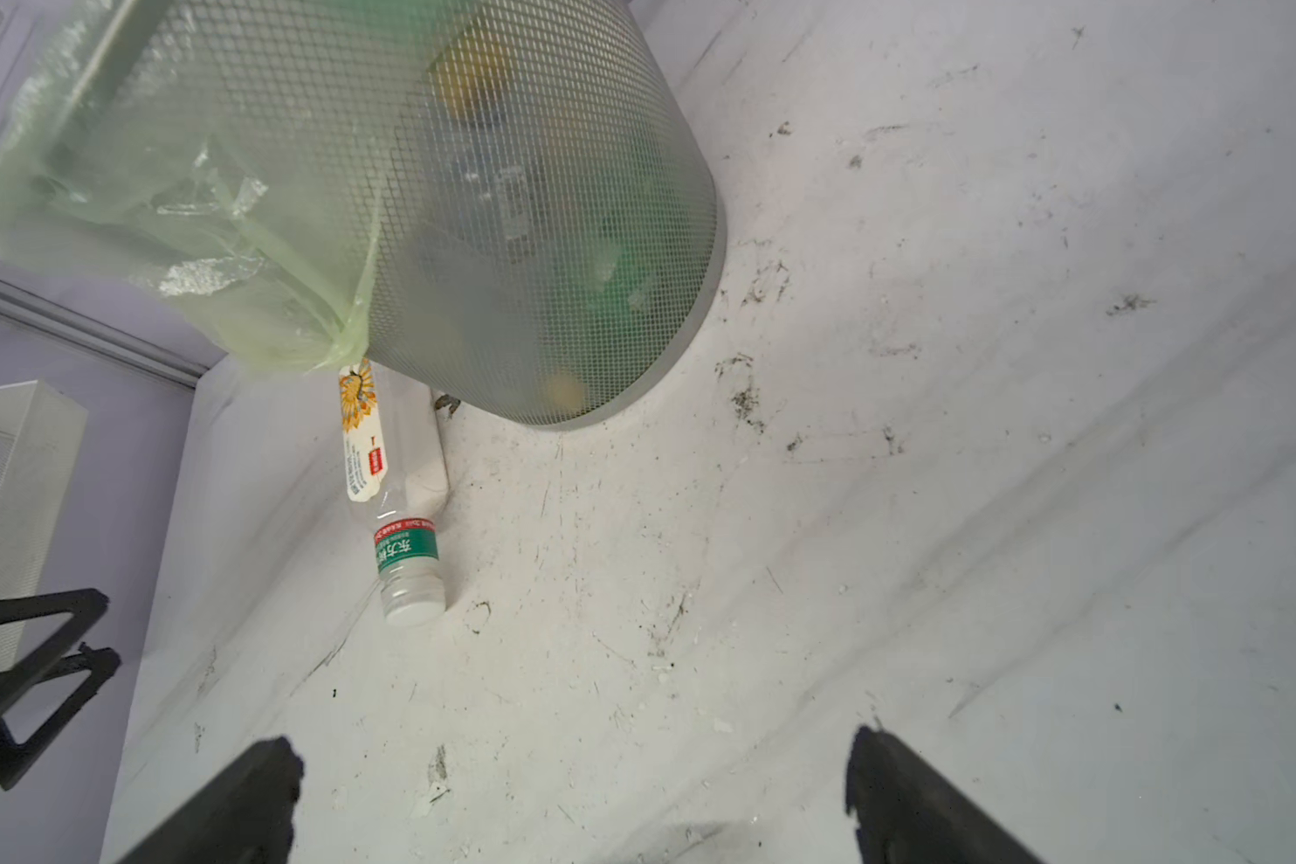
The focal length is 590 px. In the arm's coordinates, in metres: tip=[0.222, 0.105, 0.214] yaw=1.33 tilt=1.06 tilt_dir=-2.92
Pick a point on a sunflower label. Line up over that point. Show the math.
Sunflower label: at (362, 418)
Where the gripper would land: (879, 746)
Gap right in the image: about -0.294 m
Gap up in the image: about 0.196 m
Image right, in the arm's axes = (cos(yaw), sin(yaw)) = (cos(1.33), sin(1.33)) = (0.238, 0.971)
Image up, in the arm's axes = (-sin(yaw), cos(yaw)) = (-0.971, 0.238)
Move = gap right * image right + gap up * image up = -0.294 * (0.238, 0.971) + 0.196 * (-0.971, 0.238) = (-0.260, -0.239) m
Target = tip + move = (0.222, 0.105) + (-0.260, -0.239) = (-0.038, -0.134) m
Length of the move = sqrt((-0.260)^2 + (-0.239)^2) = 0.353 m
Already lined up (within 0.02 m)? 0.353 >= 0.02, so no
